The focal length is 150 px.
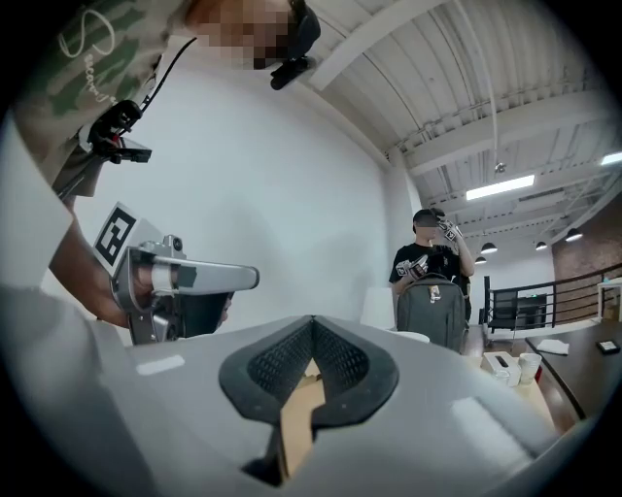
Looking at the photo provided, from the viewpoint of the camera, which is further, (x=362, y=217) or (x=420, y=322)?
(x=362, y=217)

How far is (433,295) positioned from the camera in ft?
1.718

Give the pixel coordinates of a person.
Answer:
[431, 264]

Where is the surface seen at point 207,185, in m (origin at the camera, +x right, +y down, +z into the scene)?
(-0.451, -0.260, 0.525)

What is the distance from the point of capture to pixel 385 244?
54.06 inches

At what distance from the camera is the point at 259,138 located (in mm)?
703

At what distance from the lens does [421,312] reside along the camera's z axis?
524mm

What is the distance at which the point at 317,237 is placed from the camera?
2.794 ft

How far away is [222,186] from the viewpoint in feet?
1.845

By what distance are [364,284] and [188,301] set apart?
43.75 inches

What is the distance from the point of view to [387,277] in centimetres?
131.9

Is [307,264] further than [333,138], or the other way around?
[333,138]

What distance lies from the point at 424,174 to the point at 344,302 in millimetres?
2682

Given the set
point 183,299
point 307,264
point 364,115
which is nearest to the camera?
point 183,299

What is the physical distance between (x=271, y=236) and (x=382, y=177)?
1658 millimetres

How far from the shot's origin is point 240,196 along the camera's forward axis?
61.1cm

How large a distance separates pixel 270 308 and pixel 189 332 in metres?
0.510

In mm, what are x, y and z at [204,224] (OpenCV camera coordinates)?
(-432, -86, 506)
